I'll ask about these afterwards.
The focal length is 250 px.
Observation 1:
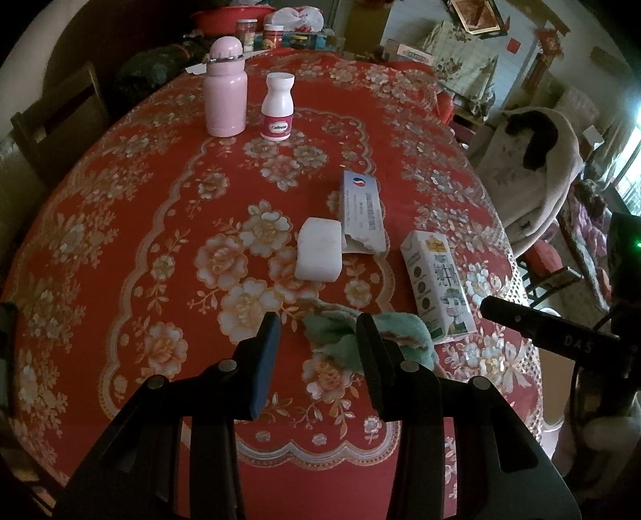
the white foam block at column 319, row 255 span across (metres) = 0.041
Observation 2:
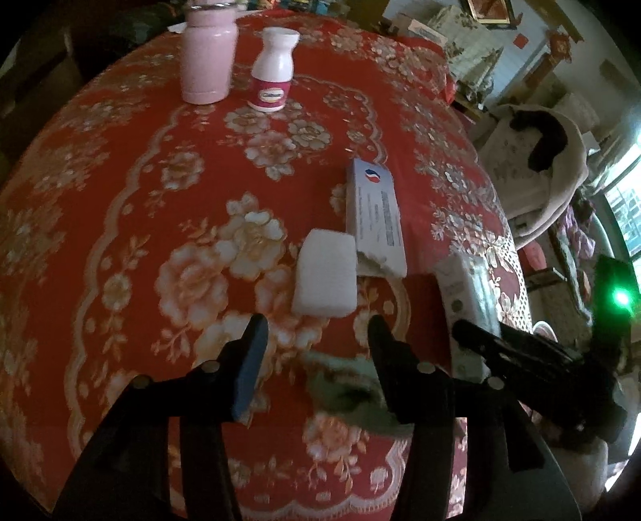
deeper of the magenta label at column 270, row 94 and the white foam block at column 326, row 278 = magenta label
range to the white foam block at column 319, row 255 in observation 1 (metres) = 0.221
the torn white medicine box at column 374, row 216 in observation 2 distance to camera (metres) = 0.210
